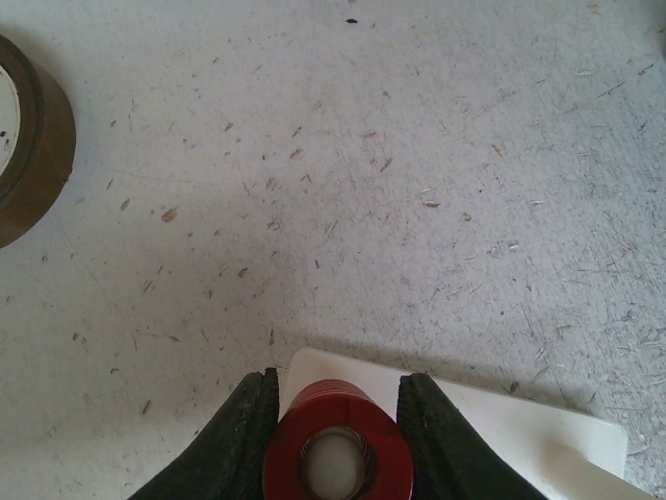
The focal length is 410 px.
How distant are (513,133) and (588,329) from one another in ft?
0.285

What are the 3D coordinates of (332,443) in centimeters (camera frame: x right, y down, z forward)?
(-0.2, 4.1, 8.9)

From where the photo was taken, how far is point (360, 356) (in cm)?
15.9

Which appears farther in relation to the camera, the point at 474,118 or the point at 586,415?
the point at 474,118

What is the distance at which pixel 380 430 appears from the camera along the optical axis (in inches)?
3.62

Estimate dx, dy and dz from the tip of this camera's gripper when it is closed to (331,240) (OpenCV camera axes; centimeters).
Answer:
(-0.4, -4.0, 7.2)

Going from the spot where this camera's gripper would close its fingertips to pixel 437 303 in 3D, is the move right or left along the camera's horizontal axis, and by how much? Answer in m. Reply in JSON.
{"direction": "right", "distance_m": 0.038}

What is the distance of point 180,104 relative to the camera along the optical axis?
0.592 ft

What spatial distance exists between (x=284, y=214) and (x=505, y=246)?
0.092 meters

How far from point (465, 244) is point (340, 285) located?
0.177 feet

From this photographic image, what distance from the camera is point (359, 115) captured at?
0.178m

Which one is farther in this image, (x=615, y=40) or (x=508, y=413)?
(x=615, y=40)

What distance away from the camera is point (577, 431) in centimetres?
14.8

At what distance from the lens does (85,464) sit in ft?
0.503

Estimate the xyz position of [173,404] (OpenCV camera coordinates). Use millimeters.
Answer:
(-65, 58, 157)

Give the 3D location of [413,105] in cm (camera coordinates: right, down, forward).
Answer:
(3.3, -6.6, 17.9)

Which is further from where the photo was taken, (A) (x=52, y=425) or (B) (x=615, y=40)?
(B) (x=615, y=40)

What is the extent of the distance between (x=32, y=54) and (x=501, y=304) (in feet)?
0.778

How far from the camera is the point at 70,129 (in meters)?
0.175

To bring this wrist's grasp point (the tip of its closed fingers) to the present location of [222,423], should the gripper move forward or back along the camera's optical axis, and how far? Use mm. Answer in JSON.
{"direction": "back", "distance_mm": 30}

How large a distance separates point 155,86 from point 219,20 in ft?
0.143

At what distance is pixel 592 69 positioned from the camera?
0.180 metres

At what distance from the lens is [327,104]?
0.179m

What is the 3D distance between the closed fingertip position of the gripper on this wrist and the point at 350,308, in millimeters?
68

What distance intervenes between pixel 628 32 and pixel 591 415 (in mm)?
169
